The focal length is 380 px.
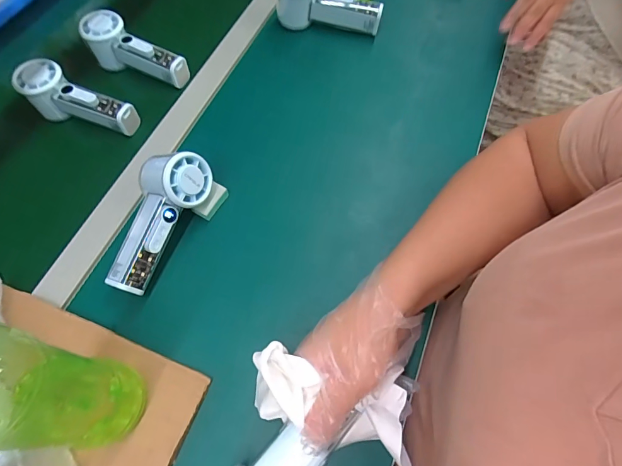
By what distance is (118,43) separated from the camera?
506mm

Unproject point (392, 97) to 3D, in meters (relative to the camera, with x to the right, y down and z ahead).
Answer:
(0.186, -0.313, 0.863)

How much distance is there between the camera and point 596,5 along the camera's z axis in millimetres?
642

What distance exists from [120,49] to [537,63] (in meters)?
0.777

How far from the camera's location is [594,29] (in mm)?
684

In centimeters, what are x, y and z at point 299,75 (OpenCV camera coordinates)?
(-2.3, -31.6, 74.6)

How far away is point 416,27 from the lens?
754 millimetres

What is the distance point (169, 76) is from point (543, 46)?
2.279 ft

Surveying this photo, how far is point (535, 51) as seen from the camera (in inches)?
29.43

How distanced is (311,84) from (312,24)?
0.607 ft

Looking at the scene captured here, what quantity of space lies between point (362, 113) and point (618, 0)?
1.577 feet

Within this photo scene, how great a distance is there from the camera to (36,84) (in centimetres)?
46.2

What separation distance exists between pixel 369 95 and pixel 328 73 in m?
0.146

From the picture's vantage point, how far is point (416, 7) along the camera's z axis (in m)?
0.732

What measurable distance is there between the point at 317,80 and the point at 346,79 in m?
0.058

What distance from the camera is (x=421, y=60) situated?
2.681ft

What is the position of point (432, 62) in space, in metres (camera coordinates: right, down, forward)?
(0.266, -0.377, 0.823)

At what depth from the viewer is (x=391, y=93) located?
0.843m
